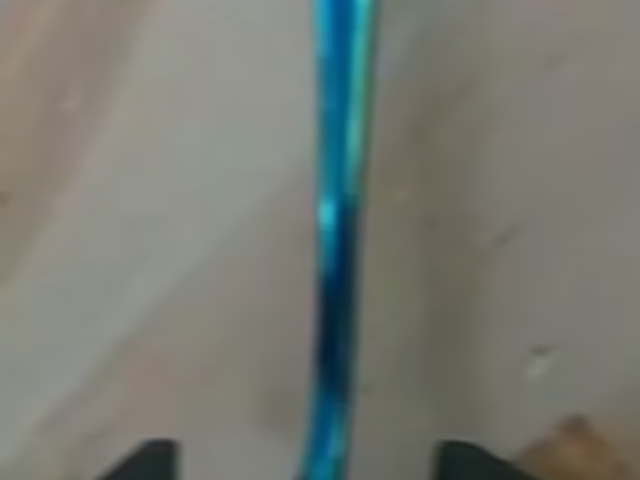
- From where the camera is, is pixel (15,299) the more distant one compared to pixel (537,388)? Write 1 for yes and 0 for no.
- 1
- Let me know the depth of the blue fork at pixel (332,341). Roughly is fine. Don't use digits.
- eleven centimetres
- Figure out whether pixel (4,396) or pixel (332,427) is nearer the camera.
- pixel (332,427)
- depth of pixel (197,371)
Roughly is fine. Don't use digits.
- twelve centimetres
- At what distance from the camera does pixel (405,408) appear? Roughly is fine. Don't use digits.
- eleven centimetres
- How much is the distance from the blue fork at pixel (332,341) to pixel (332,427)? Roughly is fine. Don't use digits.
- one centimetre
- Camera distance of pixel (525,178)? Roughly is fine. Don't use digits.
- ten centimetres
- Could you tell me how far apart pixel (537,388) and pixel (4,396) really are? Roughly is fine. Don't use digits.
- eight centimetres
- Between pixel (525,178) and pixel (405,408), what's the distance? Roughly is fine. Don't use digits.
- three centimetres
